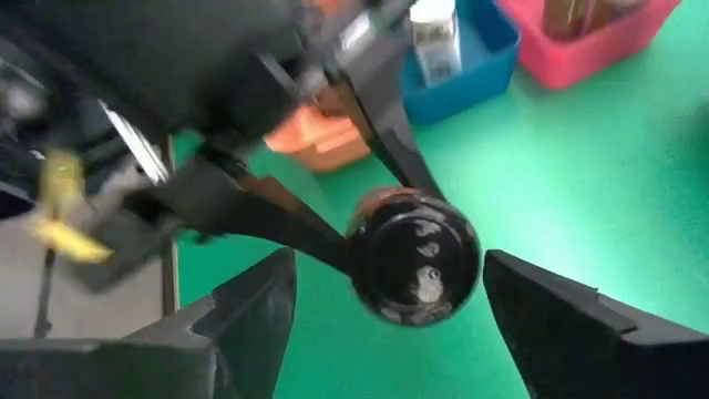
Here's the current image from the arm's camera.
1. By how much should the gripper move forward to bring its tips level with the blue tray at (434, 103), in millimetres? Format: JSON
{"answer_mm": 294}
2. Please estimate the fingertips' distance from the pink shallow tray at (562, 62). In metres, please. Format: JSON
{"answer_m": 0.325}
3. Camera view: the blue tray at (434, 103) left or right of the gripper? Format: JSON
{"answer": "right"}
